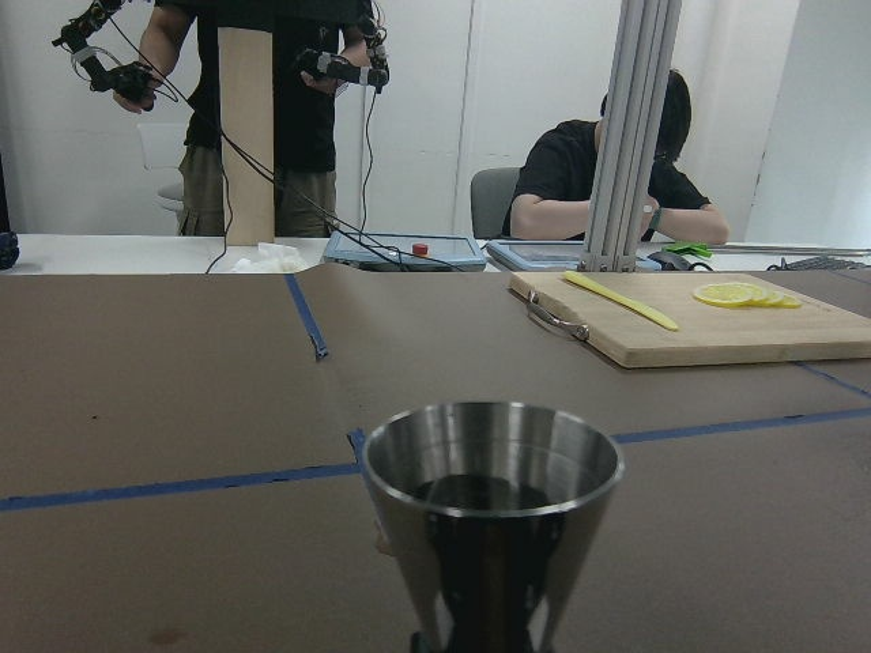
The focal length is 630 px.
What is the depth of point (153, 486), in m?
0.31
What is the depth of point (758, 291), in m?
0.67
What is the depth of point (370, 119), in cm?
252.7
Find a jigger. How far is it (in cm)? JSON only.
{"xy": [491, 493], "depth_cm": 21.4}
